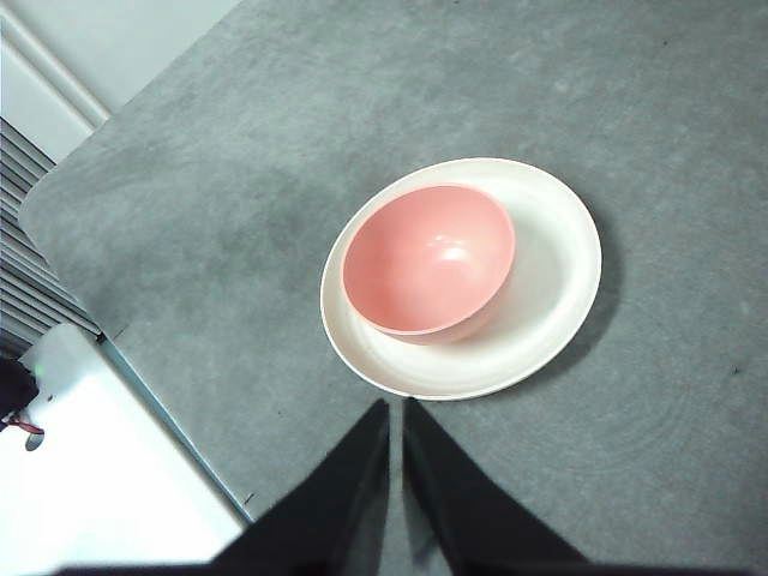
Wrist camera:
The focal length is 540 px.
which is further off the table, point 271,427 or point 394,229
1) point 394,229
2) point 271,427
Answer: 1
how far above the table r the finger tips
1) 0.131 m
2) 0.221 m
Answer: 2
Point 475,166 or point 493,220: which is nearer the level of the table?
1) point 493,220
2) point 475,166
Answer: 2
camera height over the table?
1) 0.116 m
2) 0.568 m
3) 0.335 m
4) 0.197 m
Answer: 3
